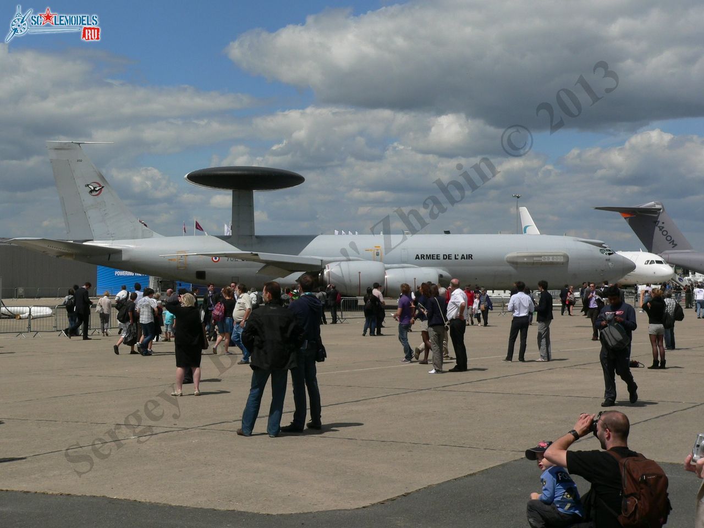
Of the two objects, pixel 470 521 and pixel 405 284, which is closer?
pixel 470 521

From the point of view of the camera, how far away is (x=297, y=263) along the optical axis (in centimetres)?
3875

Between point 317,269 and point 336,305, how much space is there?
6.70m

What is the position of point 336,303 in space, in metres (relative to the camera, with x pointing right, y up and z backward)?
(-0.64, -1.69, -33.28)

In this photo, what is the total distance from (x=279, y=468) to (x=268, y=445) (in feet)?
3.78

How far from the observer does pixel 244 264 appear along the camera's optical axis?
4116 centimetres

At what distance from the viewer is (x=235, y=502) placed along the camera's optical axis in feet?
20.3

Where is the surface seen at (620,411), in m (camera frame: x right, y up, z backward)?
(3.61, -1.97, -10.54)

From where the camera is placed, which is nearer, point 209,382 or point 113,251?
point 209,382

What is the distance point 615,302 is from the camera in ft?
38.7

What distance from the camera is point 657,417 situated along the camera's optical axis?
999 cm

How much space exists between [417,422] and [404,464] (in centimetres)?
224

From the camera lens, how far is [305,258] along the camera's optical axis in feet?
131

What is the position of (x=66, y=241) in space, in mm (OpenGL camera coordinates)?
(-13761, 1073, -37812)

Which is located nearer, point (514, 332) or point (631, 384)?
point (631, 384)

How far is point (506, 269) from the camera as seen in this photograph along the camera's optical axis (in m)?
40.4

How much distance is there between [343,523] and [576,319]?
30594 mm

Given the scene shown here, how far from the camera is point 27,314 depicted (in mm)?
38062

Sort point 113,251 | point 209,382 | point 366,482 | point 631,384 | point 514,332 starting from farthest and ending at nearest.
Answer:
point 113,251, point 514,332, point 209,382, point 631,384, point 366,482

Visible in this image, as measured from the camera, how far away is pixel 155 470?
24.0 ft

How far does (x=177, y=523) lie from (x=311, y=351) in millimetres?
4208

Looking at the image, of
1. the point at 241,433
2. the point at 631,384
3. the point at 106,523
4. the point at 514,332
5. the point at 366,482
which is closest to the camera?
the point at 106,523

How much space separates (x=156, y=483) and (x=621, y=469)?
4.21m
